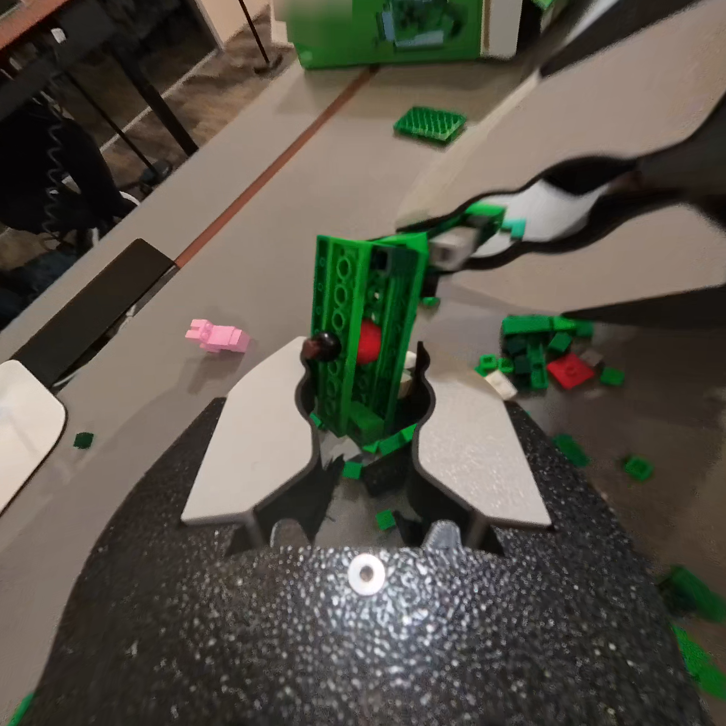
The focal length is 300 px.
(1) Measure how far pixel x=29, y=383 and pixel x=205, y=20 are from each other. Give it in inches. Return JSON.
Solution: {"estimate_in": 159.1}
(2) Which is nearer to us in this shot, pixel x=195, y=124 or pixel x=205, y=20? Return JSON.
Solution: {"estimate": "pixel x=195, y=124"}
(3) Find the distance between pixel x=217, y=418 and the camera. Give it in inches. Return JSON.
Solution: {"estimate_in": 3.3}
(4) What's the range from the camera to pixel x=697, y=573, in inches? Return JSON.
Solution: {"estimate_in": 4.7}
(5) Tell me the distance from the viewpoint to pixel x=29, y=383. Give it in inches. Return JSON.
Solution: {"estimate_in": 11.6}
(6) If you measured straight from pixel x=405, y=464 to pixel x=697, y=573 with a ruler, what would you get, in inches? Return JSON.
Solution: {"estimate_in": 4.7}
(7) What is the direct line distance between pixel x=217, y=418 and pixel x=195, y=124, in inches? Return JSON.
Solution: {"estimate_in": 123.0}
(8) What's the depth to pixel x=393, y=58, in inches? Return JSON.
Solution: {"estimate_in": 14.0}
